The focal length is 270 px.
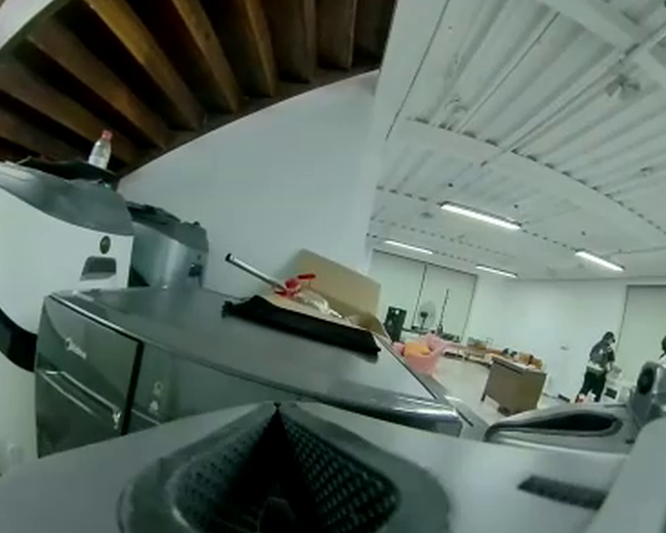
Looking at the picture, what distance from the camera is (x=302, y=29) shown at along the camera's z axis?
3.908ft

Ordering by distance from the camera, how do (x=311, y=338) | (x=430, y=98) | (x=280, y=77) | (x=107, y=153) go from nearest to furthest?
(x=311, y=338)
(x=107, y=153)
(x=280, y=77)
(x=430, y=98)

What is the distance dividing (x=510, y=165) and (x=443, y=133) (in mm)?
772

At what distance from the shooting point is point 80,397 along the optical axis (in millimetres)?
244

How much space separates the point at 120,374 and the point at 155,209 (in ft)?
3.771

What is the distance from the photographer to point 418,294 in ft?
16.507

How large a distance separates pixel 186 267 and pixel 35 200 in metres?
0.867

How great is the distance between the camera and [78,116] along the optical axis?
97.0 cm

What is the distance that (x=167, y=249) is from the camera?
1.126 m

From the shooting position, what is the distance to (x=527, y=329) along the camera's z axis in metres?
5.070

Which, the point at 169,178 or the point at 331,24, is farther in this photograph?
the point at 169,178

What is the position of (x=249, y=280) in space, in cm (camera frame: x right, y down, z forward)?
(-49.1, 8.1, 156.5)

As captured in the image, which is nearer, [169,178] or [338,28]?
[338,28]

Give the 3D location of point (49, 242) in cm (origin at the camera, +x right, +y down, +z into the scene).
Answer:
(-64.8, -6.1, 42.7)

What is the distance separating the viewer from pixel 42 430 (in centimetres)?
24.4

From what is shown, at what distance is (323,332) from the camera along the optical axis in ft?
1.932

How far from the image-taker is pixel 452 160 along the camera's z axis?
2978 millimetres

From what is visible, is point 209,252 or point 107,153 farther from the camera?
point 209,252

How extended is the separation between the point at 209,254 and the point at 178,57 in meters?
1.136

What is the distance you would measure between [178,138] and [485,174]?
3.178 m

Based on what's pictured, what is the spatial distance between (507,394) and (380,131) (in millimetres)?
3546

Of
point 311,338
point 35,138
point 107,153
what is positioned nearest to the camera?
point 311,338

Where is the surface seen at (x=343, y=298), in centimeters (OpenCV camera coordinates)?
(6.6, 18.7, 162.3)
